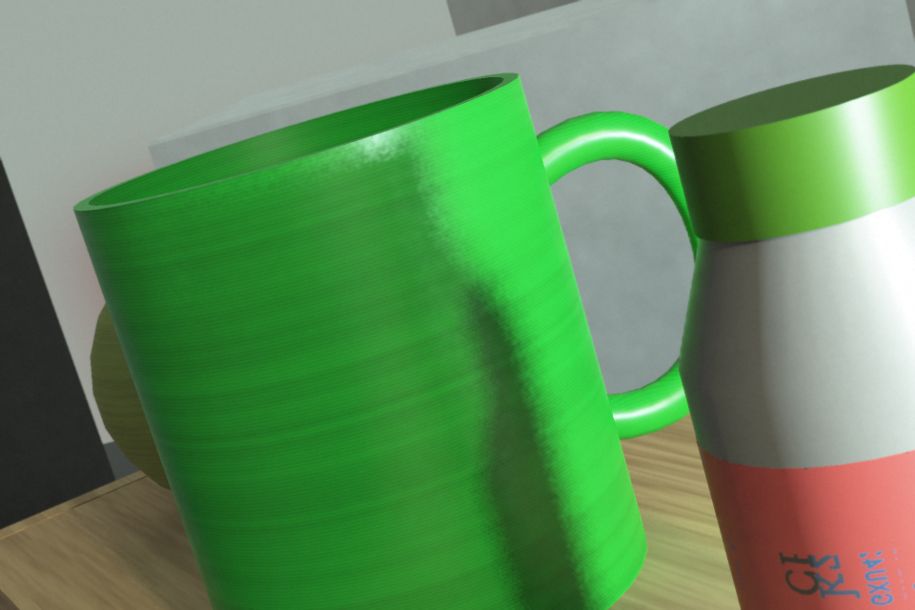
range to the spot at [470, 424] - 10 inches.
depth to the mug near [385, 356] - 10 inches.
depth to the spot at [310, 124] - 13 inches.
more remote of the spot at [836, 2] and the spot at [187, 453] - The spot at [836, 2].
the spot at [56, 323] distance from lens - 91 inches.
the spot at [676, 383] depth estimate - 12 inches.
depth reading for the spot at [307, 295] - 10 inches.
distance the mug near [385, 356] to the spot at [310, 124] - 4 inches.
